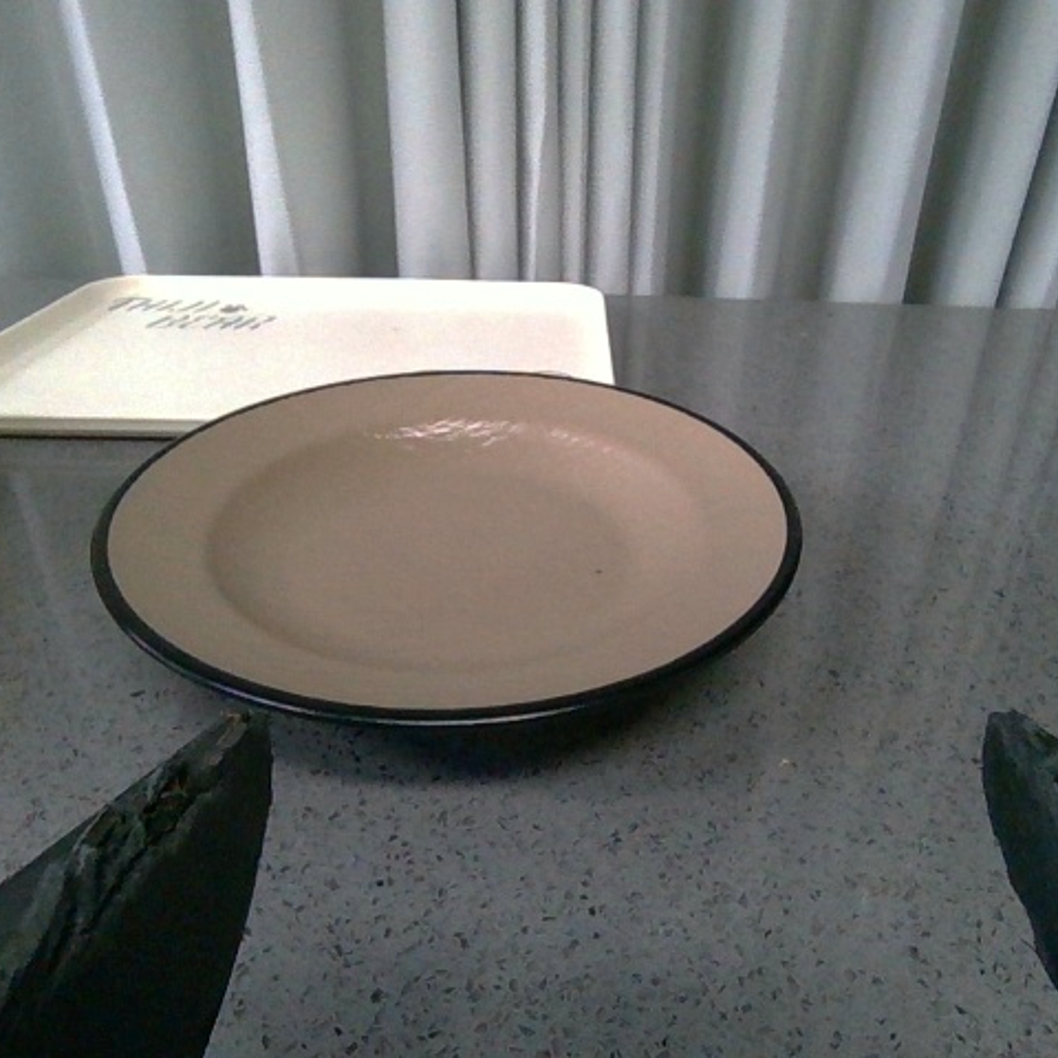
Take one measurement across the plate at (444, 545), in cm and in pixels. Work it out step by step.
Physical size ≈ 21.1 cm
Opposite edges: (93, 548), (799, 548)
Size in the image = 799 - 93 = 706 px
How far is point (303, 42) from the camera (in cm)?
62.5
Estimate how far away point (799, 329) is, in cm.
61.7
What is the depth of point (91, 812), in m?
0.235
